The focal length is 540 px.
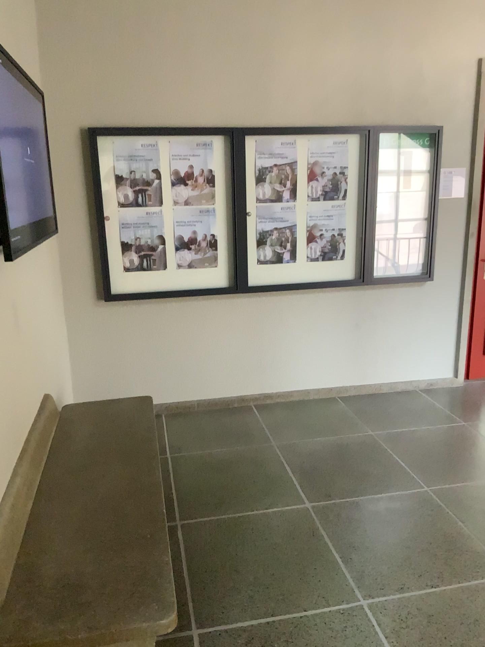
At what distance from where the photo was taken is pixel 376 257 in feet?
13.2

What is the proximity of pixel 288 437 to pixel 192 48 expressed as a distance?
8.56 feet

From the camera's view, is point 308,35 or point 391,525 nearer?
point 391,525

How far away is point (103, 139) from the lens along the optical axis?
3.48 meters

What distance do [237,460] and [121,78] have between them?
2.51 meters

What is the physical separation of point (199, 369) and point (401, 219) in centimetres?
188

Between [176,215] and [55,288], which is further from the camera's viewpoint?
[176,215]

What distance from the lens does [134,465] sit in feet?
7.62

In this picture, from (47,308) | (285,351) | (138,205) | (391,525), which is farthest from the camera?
(285,351)

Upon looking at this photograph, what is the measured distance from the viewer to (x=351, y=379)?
14.0 feet

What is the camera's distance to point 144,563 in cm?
172

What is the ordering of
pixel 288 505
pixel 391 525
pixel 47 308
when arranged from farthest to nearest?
pixel 47 308 → pixel 288 505 → pixel 391 525

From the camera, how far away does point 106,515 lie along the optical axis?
6.44 feet

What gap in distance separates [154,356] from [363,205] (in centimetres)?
187

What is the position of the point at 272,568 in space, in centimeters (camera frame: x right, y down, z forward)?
(14, 109, 233)

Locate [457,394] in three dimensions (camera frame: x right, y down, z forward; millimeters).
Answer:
(1674, 604, 4180)

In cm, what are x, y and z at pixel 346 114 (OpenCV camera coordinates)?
(73, -142, 378)

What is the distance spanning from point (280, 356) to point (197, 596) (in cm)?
215

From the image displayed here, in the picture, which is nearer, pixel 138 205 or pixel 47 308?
pixel 47 308

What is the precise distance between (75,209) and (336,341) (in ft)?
6.97

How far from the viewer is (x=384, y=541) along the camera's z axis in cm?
250

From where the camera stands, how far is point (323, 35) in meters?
3.63

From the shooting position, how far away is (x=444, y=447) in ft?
11.0
